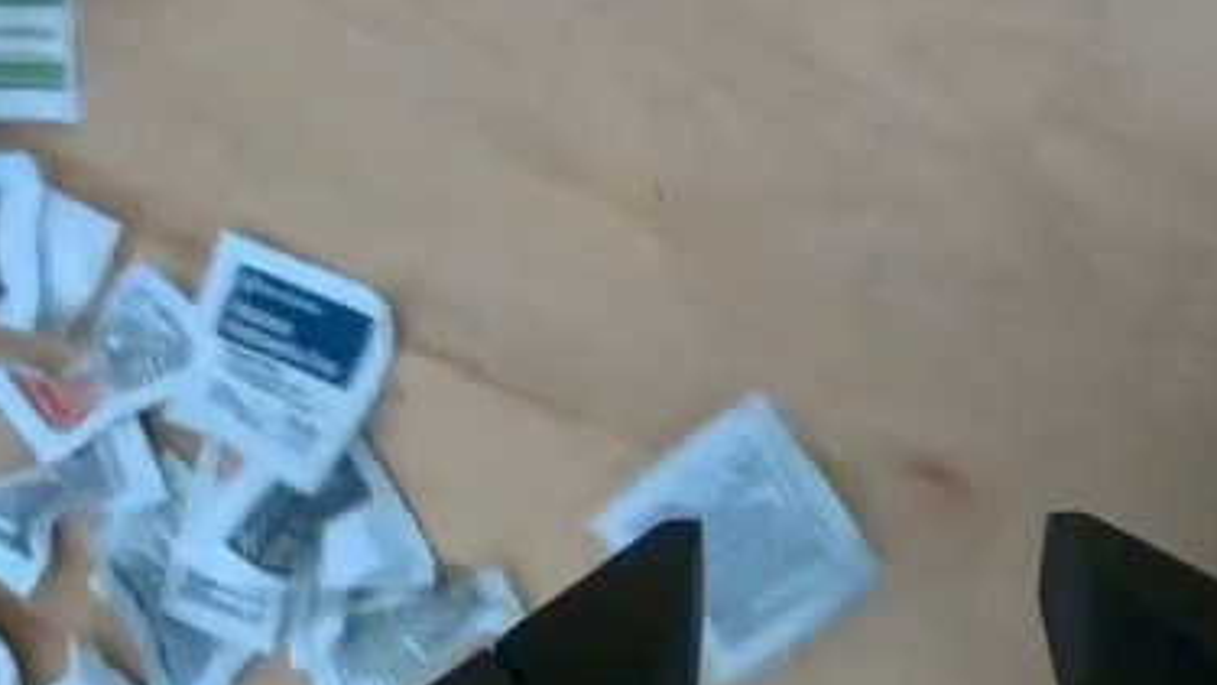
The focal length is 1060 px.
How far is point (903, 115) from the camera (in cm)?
22.5
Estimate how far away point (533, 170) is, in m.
0.240
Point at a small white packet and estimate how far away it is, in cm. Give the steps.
Position in the image: (296, 352)
Edge pixels: (242, 452), (320, 266)
Size in pixels = √((320 - 242)² + (452 - 266)²) = 202 px
Real size ≈ 5.0 cm
Depth = focal length × real size / size in pixels = 1060 × 5.0 / 202 = 26.2 cm
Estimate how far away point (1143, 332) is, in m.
0.223
